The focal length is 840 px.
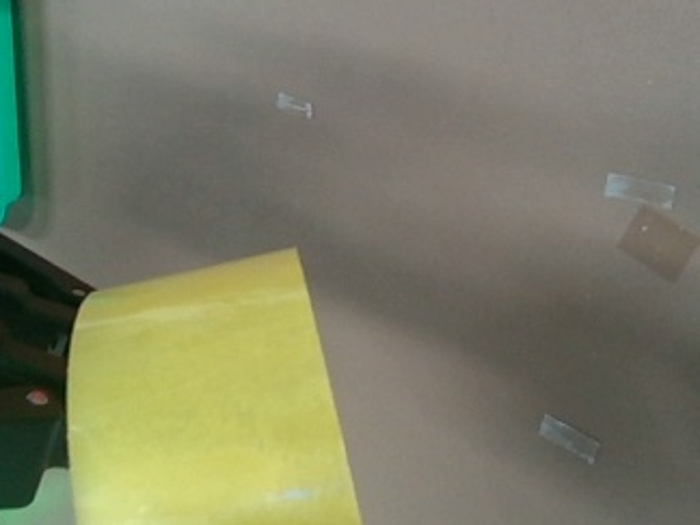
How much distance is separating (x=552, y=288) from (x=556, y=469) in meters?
0.097

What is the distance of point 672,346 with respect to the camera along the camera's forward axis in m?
0.392

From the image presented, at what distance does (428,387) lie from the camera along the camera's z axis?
483 mm

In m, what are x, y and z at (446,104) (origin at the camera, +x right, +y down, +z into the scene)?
(0.049, -0.082, 0.441)

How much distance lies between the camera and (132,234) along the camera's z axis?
0.633 m

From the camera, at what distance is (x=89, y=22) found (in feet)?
2.033

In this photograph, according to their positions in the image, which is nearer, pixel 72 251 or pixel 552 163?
pixel 552 163

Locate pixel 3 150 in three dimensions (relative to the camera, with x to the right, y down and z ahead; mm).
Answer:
(-296, -96, 693)

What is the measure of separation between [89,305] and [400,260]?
296 millimetres

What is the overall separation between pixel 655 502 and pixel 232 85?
34.4cm

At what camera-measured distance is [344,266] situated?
0.506m

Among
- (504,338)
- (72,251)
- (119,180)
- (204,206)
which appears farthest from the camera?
(72,251)

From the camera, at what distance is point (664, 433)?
40.3 centimetres

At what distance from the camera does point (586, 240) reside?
1.339 ft

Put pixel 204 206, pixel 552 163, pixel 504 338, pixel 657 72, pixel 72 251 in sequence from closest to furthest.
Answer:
pixel 657 72 < pixel 552 163 < pixel 504 338 < pixel 204 206 < pixel 72 251

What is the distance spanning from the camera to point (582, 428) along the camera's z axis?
429mm

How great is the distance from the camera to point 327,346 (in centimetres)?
52.8

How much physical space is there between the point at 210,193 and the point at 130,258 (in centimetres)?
11.2

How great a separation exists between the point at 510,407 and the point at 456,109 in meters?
0.160

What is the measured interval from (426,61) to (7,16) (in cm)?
40.0

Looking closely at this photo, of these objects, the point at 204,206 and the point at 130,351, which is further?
the point at 204,206

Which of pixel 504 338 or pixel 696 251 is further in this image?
pixel 504 338

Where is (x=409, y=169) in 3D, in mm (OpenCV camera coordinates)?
(32, -51, 463)
